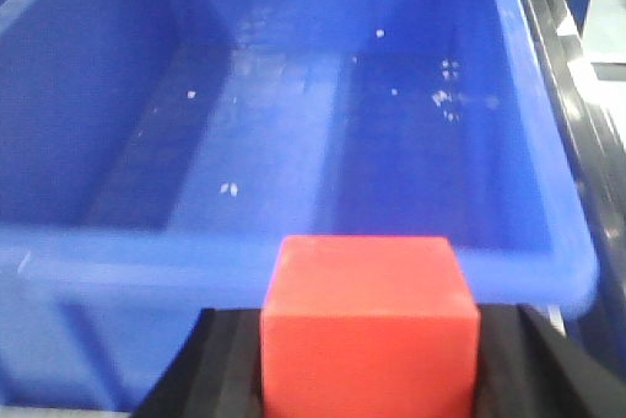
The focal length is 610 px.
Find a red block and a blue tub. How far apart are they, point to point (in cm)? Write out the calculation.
Red block: pixel (371, 317), depth ≈ 8.7 cm
Blue tub: pixel (210, 84), depth ≈ 62.8 cm
Difference across the image ≈ 20.1 cm
Depth difference = 62.8 - 8.7 = 54.1 cm
Straight-line distance = √(difference across the image² + depth difference²) = √(20.1² + 54.1²) = 57.7 cm
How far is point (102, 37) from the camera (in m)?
0.510
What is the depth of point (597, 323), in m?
0.444
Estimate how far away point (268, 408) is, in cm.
9.4
